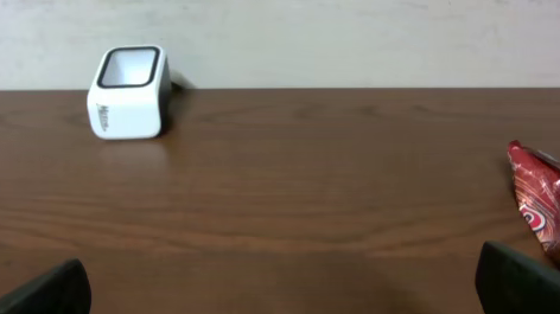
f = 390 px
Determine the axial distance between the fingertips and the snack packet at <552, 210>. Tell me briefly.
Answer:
About 20.8 centimeters.
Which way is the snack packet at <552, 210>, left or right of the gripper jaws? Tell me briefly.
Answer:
Should be right.
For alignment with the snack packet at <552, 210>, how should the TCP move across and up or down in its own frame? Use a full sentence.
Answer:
Move the gripper 24.1 centimeters to the right and 11.8 centimeters down.
